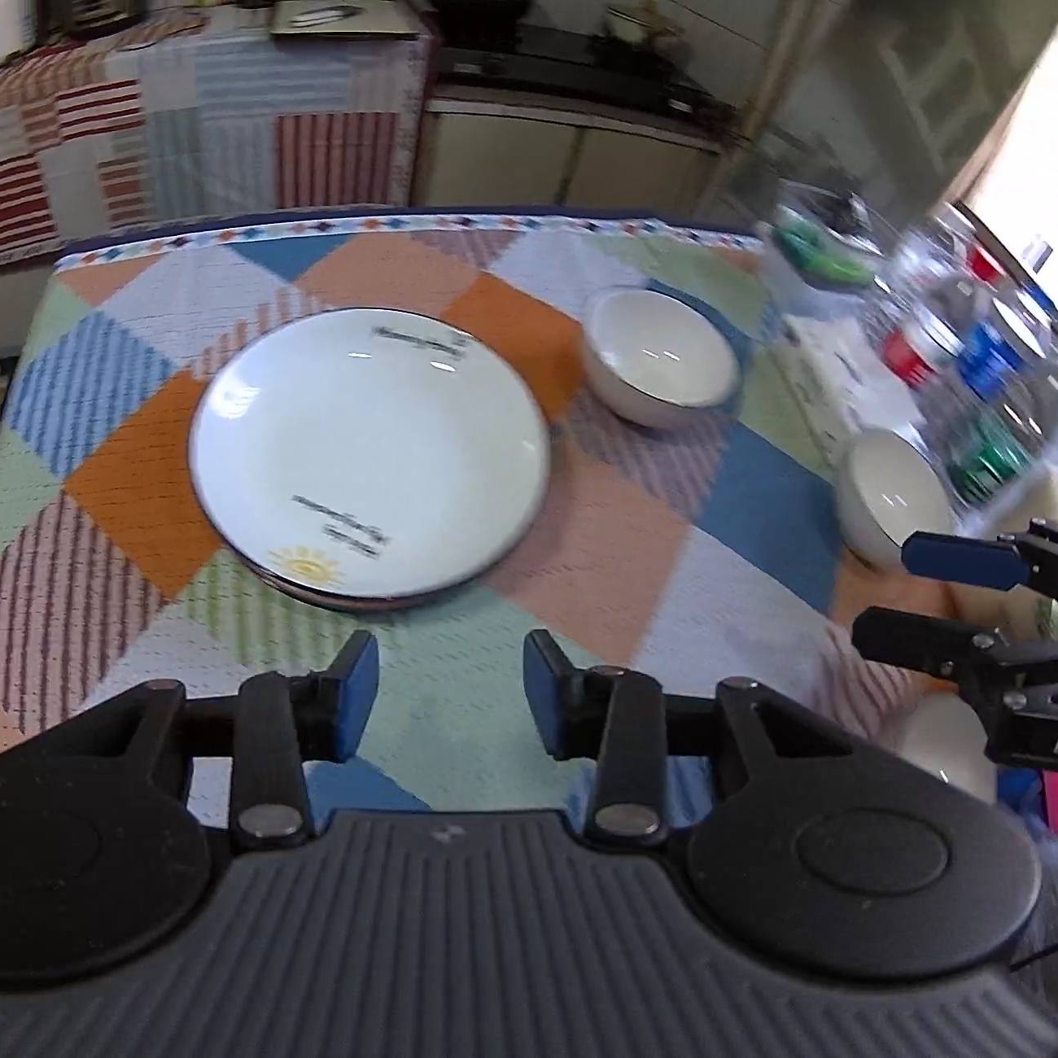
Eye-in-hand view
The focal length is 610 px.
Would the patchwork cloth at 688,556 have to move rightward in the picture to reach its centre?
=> no
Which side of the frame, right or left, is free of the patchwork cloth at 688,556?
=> left
